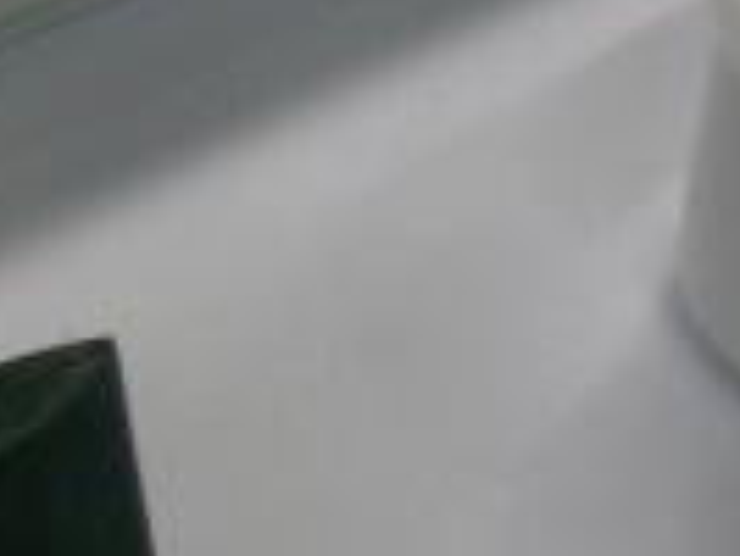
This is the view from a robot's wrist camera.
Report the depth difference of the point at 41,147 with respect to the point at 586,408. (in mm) 41 mm
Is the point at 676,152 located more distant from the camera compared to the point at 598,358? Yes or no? yes
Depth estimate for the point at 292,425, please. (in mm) 176 mm
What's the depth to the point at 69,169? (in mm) 212 mm
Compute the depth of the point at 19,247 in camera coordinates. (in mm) 201 mm
